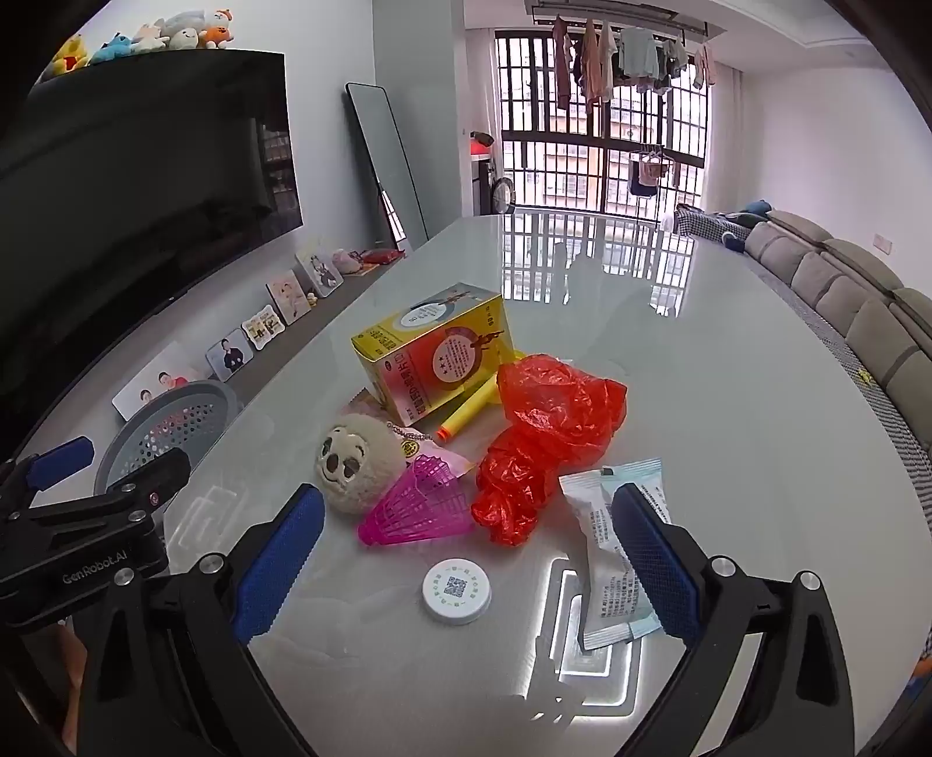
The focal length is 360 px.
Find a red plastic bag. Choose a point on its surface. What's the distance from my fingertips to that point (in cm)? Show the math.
Where the fingertips would meet: at (471, 495), depth ≈ 12.9 cm
Red plastic bag: at (564, 413), depth ≈ 20.9 cm
Forward = object depth - fingertip depth = 20.9 - 12.9 = 8.0 cm
Right of the fingertips ≈ 5.6 cm
Down from the fingertips ≈ -2.6 cm
Straight-line distance = √(forward² + right² + down²) = √(8.0² + 5.6² + (-2.6)²) = 10.1 cm
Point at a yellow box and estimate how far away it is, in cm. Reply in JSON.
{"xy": [441, 348], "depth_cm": 27.1}
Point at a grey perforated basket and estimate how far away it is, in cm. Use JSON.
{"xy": [189, 416], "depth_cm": 43.5}
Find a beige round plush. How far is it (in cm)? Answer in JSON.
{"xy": [360, 458], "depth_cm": 21.5}
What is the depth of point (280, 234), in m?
1.17
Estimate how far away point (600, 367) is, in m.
0.36
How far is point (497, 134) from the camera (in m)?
2.83
